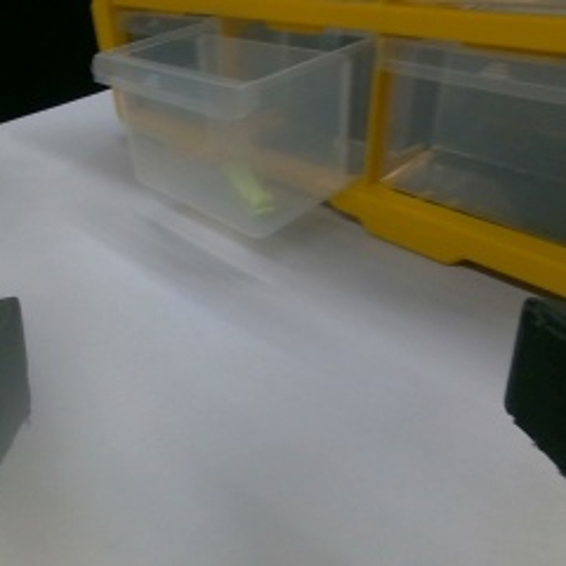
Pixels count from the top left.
Before I do anything, I need to know how wide the drawer at (239, 116) is. Use millimetres. Answer in a sentence.
Answer: The real-world width of the drawer at (239, 116) is close to 139 millimeters.
So how far away from us is the drawer at (239, 116) in this picture? Use millimetres. Answer in a sentence.
Answer: The drawer at (239, 116) lies at roughly 213 millimeters from the camera.
